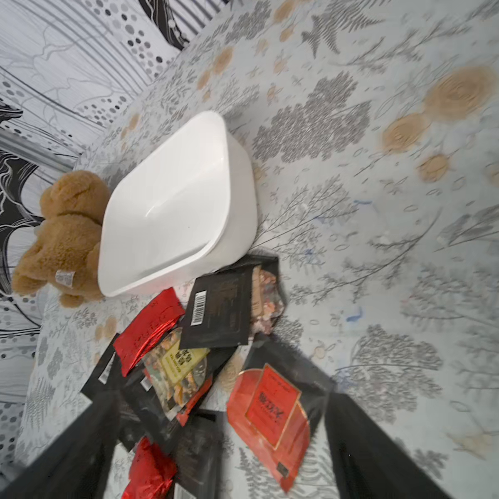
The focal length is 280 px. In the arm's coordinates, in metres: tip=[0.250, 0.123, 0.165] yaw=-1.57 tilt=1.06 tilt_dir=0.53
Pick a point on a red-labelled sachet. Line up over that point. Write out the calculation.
Red-labelled sachet: at (161, 314)
Going straight down, the gripper lands at: (366, 392)
Error right in the picture ≈ -0.221 m
Error up in the picture ≈ 0.073 m
Picture right, in the arm's axes = (cos(yaw), sin(yaw)) = (cos(-1.57), sin(-1.57)) = (0.001, -1.000)
Picture up, in the arm's axes = (-sin(yaw), cos(yaw)) = (1.000, 0.001)
Move = error right × picture right + error up × picture up = -0.221 × (0.001, -1.000) + 0.073 × (1.000, 0.001) = (0.073, 0.221) m
New position = tip + move = (0.250, 0.123) + (0.073, 0.221) = (0.323, 0.344) m
Length of the move = √(0.073² + 0.221²) = 0.233 m
Lined up to begin with (within 0.02 m)? 0.233 ≥ 0.02, so no
